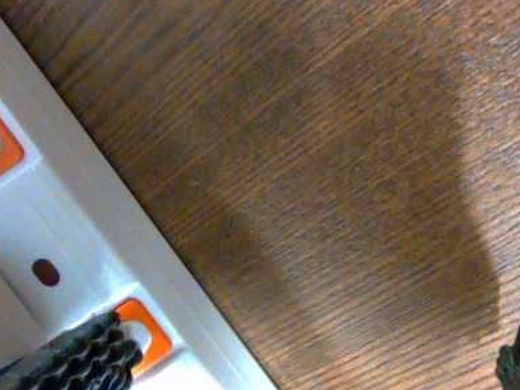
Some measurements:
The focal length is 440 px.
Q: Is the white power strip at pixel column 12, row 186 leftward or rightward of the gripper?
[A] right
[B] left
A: [B] left
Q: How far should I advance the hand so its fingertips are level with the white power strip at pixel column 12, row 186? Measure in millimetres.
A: 13 mm.
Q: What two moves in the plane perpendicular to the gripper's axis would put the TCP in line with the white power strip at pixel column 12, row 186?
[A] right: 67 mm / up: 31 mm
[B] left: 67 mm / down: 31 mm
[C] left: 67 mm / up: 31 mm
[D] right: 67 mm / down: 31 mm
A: [C] left: 67 mm / up: 31 mm
